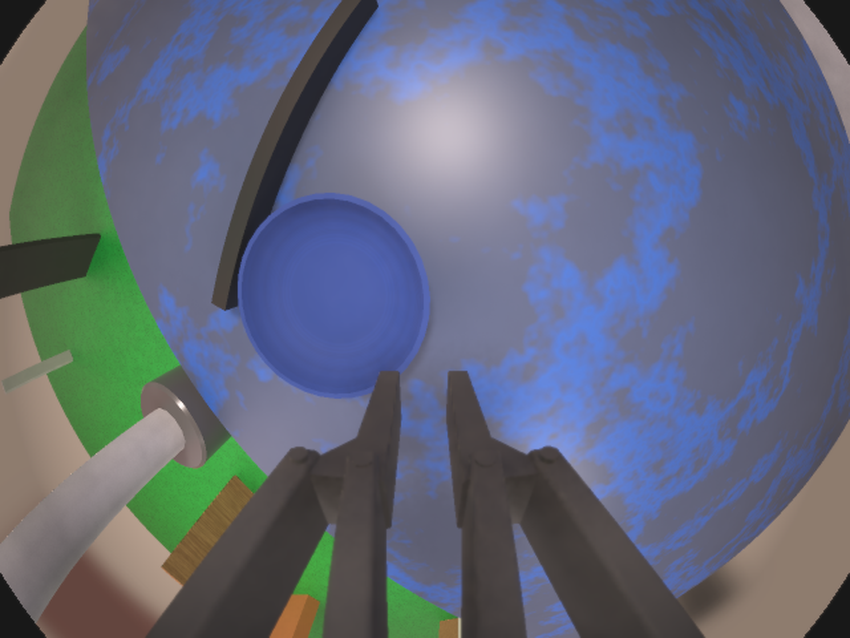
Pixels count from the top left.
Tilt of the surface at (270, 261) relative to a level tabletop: 44°
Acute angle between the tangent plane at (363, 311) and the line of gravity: 90°
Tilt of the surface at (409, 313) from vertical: 44°
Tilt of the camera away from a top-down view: 15°
